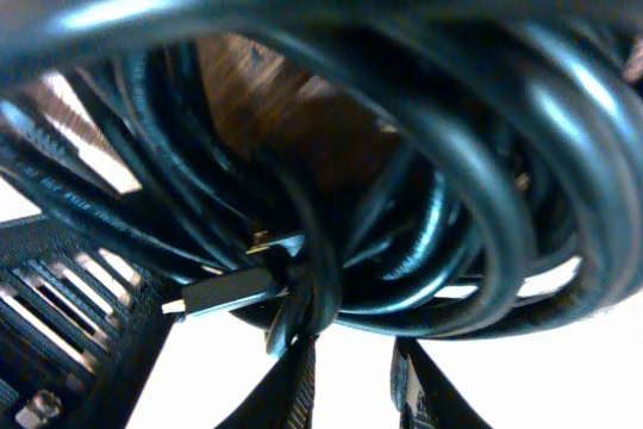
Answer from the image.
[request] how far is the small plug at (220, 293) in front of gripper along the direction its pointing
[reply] Roughly 0.008 meters ahead of the tips.
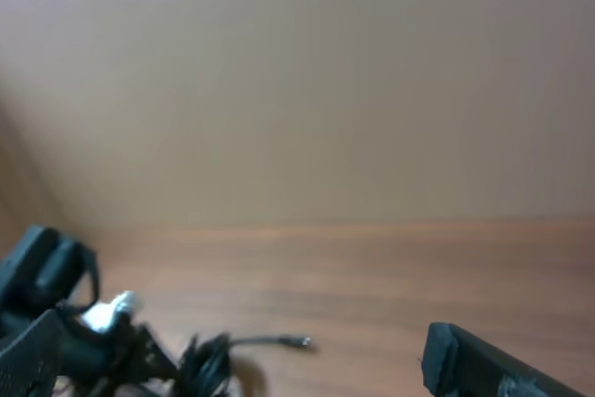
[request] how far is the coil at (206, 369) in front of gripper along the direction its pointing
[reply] Roughly 0.243 meters ahead of the tips.
